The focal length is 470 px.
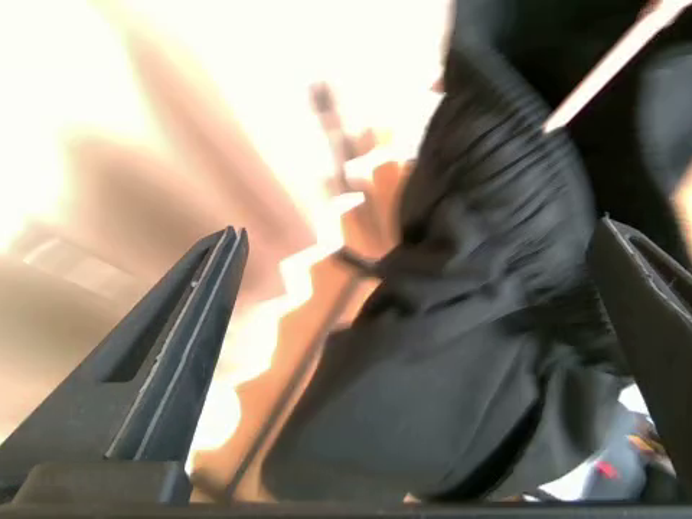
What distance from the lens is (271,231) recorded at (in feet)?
3.835

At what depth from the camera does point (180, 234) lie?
908 millimetres

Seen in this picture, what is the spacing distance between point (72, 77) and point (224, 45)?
25.7 centimetres

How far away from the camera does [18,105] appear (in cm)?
57.9

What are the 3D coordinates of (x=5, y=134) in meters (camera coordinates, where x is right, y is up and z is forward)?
(-0.402, 0.148, 0.584)

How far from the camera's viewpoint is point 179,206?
87.4 centimetres

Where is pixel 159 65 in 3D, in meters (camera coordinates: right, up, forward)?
(-0.272, 0.285, 0.709)

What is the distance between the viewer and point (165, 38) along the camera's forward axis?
2.281 feet

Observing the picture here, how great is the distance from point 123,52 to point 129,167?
0.170m

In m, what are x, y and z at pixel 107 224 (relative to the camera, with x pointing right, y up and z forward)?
(-0.372, 0.055, 0.763)

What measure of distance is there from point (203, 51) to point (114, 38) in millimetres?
154

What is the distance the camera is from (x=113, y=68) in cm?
65.4

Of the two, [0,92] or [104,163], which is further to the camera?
[104,163]

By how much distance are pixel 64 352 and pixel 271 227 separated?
513 mm

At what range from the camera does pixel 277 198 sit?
1.117 metres

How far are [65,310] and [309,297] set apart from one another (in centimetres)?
62.3

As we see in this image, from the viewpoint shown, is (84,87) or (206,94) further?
(206,94)

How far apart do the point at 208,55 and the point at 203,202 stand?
0.890 feet

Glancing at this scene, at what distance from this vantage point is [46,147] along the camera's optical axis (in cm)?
63.3

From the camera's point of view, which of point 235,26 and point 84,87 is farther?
point 235,26

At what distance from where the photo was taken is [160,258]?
88.9 centimetres
